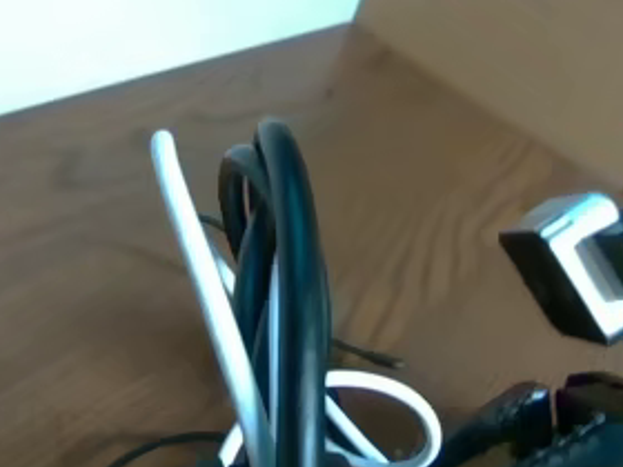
<question>I need to know: is pixel (x=548, y=212) nearer the camera than pixel (x=379, y=58) is? True or false?</question>
<answer>True.</answer>
<question>Determine whether pixel (x=599, y=207) is positioned at a distance of less than 290 millimeters from the camera. True or false?</question>
<answer>True.</answer>
<question>Estimate depth: pixel (x=546, y=107). Roughly is fine.</question>
<answer>878 millimeters.</answer>
<question>Check which of pixel (x=265, y=7) and pixel (x=414, y=361) is farther from the camera.</question>
<answer>Pixel (x=265, y=7).</answer>
